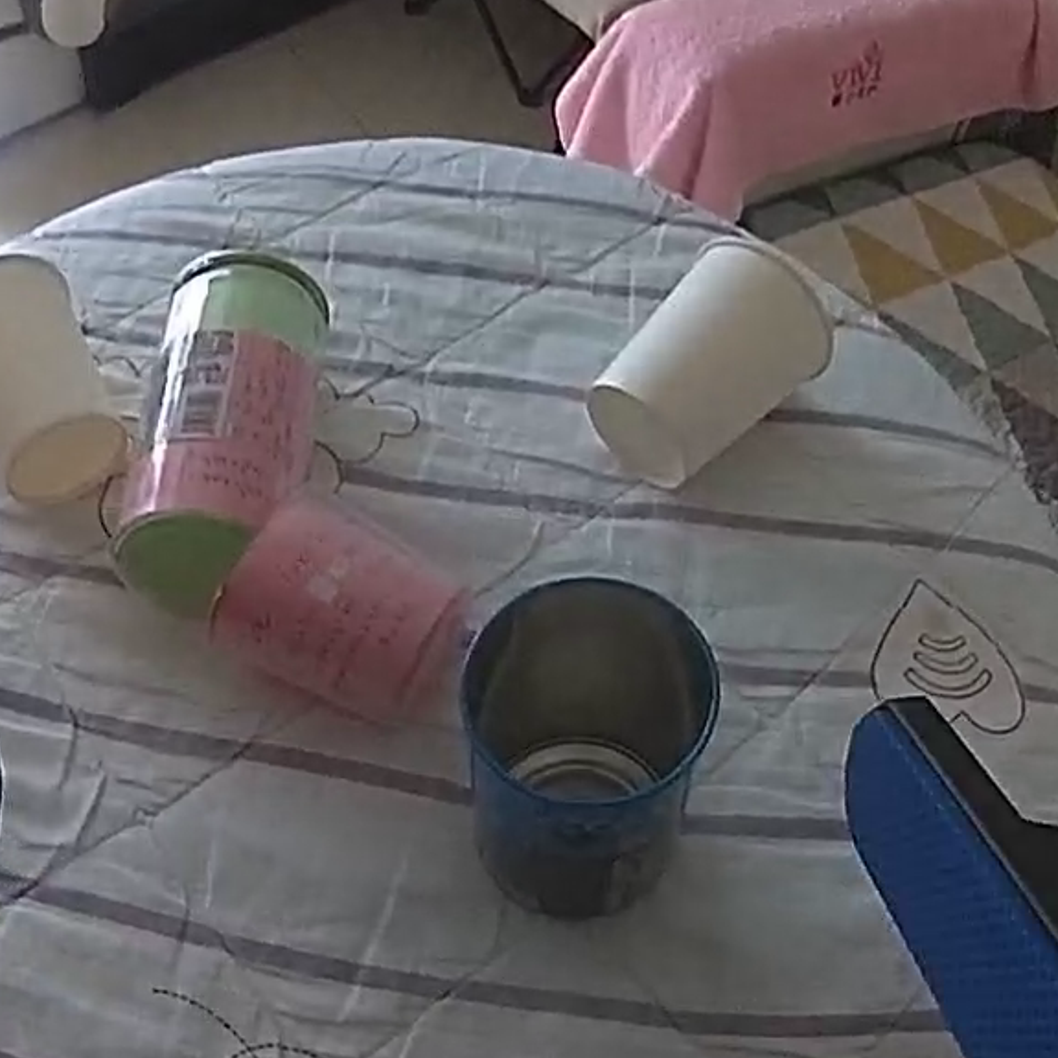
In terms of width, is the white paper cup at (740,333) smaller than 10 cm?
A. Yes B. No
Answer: A
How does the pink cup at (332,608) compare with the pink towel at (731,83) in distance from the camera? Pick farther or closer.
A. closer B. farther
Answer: A
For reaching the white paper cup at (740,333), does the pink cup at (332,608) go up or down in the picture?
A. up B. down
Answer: A
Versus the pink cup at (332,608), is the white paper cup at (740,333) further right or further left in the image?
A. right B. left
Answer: A
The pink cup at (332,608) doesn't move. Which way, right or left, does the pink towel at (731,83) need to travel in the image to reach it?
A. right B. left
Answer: B
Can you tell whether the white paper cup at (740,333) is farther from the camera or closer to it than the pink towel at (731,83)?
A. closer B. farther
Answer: A
